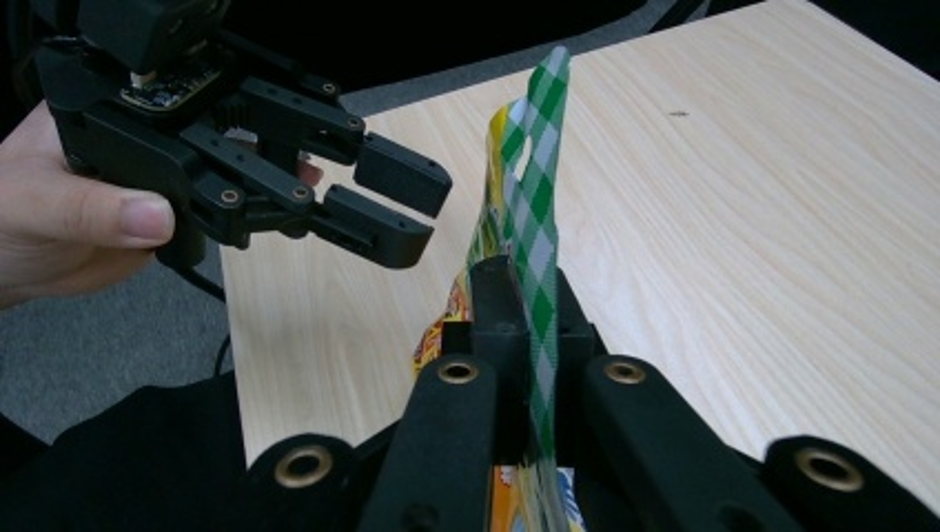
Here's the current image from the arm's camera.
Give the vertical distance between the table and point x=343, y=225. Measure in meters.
0.142
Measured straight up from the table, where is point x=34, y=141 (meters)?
0.159
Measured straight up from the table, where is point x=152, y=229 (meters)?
0.149
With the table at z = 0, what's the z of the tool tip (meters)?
0.177
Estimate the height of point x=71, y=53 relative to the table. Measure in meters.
0.187
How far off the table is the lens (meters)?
0.274
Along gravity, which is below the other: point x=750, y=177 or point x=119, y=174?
point x=750, y=177
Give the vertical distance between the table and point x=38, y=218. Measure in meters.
0.154
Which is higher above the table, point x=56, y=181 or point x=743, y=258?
point x=56, y=181
